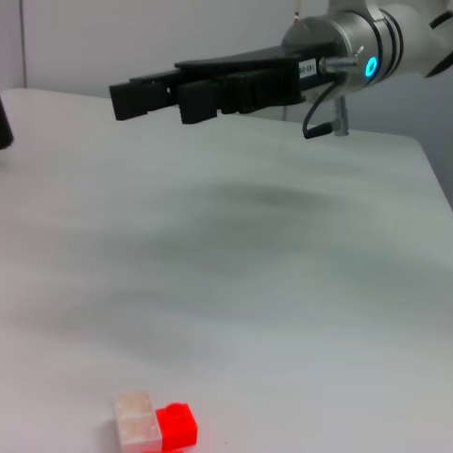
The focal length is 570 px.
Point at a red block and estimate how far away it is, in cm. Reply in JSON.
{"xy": [177, 424], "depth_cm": 24.1}
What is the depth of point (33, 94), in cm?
82.1
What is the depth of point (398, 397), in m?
0.29
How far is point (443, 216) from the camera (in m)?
0.53
